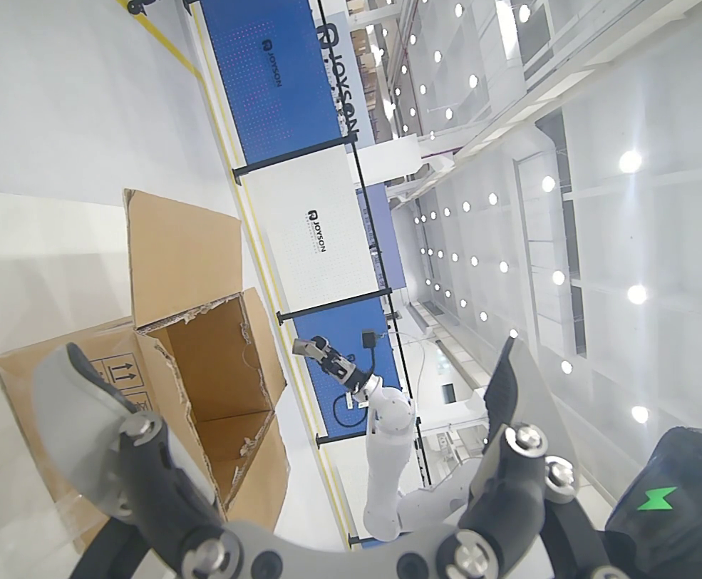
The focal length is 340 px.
distance from camera to the high ceiling at x=654, y=33?
A) 5.8 feet
B) 11.6 feet
B

The white panel at x=312, y=247: more than 30 feet from the lens or not?
A) Yes
B) No
B

When you look at this photo, can you tell me which of the two, the point at x=252, y=301 or the point at x=646, y=242, is positioned farther away from the camera that took it?
A) the point at x=646, y=242
B) the point at x=252, y=301
A

I'm trying to tell which is farther from the camera, the point at x=582, y=289 or the point at x=437, y=226.
A) the point at x=582, y=289
B) the point at x=437, y=226
B

please estimate depth for the point at x=427, y=123
A) 12.3 feet
B) 35.0 feet
C) 24.7 feet
D) 17.4 feet
C

Please estimate how far the point at x=252, y=301 lies from the high ceiling at x=654, y=33.
A) 161.9 feet
B) 16.9 feet
C) 35.9 feet
D) 76.3 feet
B

So how far away from us is the point at x=197, y=115 in this picture?
A) 8.9 feet
B) 5.8 feet
C) 3.7 feet
D) 13.8 feet
A

Depth estimate for the point at x=15, y=442, please.
A) 0.5 feet
B) 1.9 feet
C) 1.0 feet
C

